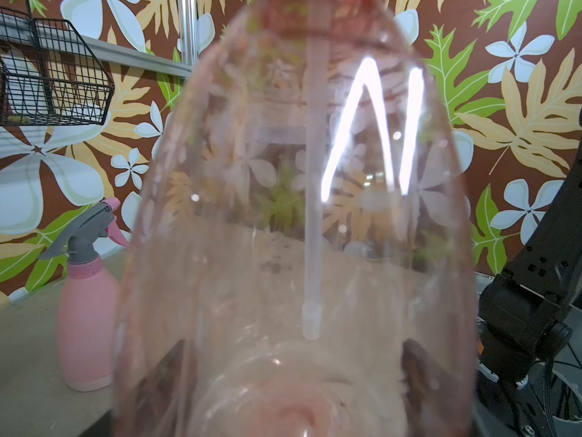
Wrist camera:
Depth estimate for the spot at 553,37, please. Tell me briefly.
The z-distance from the camera to the spot at 553,37 is 434 mm.
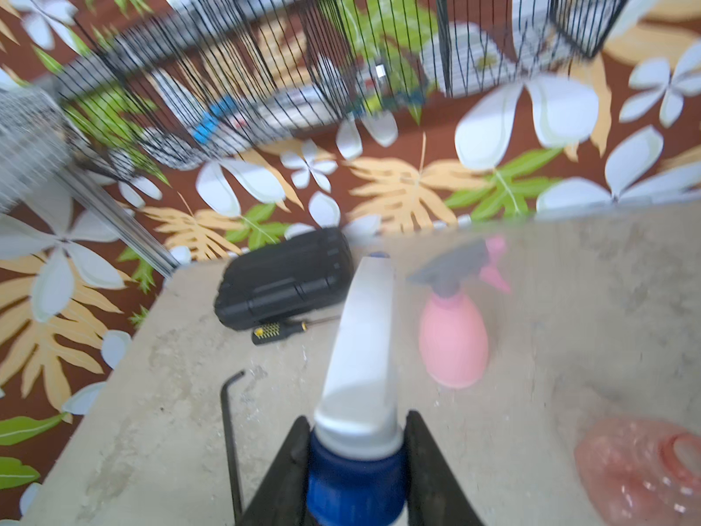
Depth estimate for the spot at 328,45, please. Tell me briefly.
The z-distance from the camera to the spot at 328,45 is 384 mm.
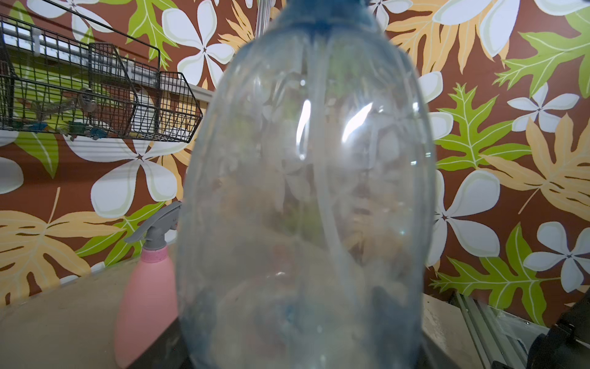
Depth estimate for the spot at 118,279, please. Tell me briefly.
The z-distance from the camera to the spot at 118,279 is 414 mm.
